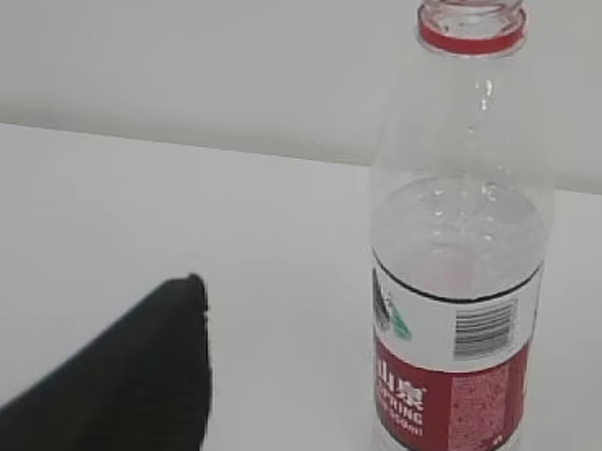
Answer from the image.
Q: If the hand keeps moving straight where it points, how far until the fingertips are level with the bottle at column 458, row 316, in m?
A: 0.119m
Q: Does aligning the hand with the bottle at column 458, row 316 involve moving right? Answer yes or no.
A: Yes
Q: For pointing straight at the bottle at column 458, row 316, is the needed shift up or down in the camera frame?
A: Down
